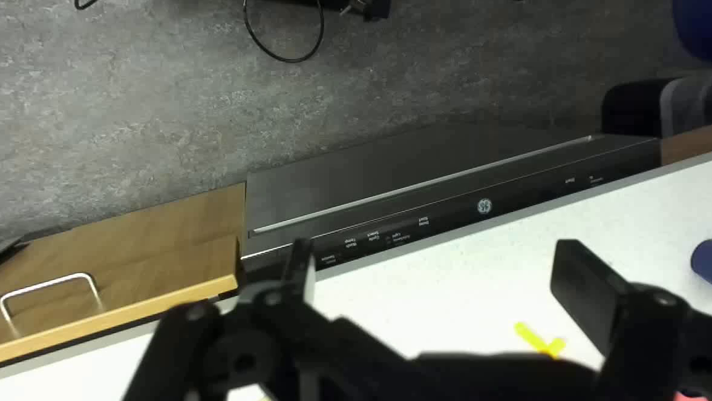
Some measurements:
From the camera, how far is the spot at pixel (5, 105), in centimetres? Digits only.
114.5

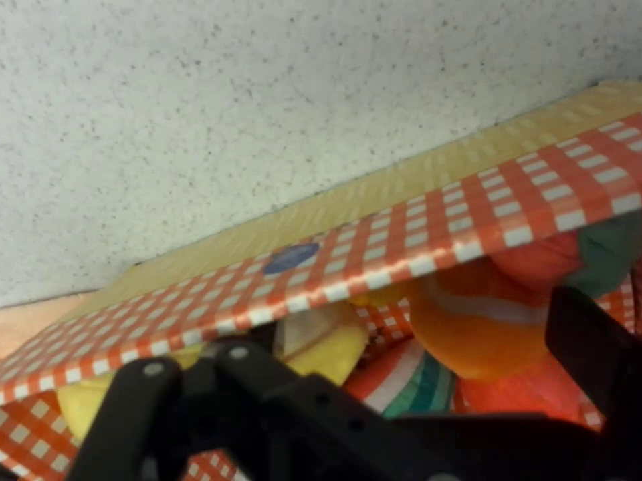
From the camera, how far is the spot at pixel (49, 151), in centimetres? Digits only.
21.5

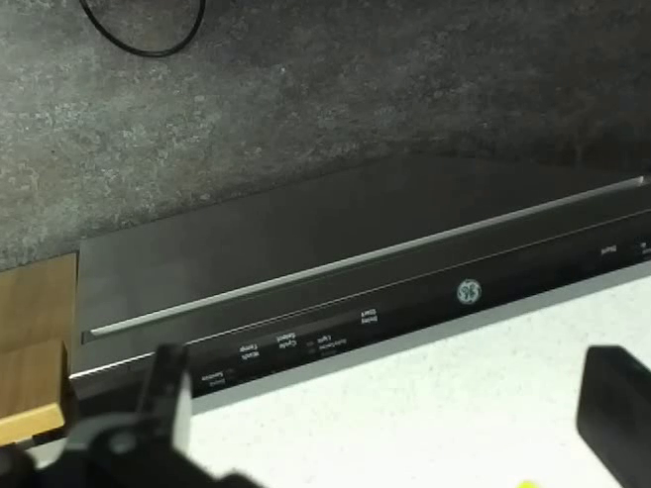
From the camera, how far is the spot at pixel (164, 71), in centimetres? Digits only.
127.7

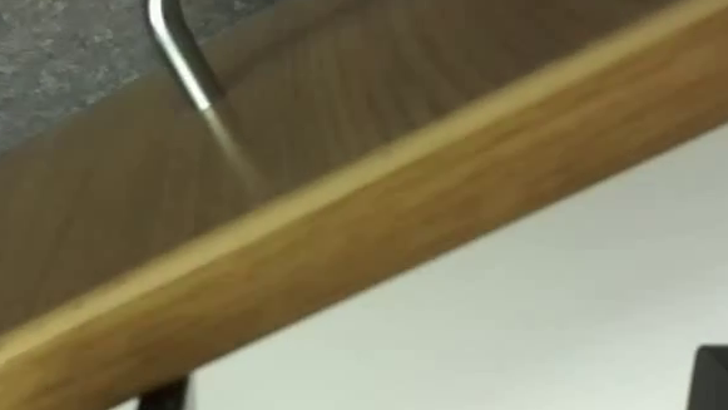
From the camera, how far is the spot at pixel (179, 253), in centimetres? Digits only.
12.9

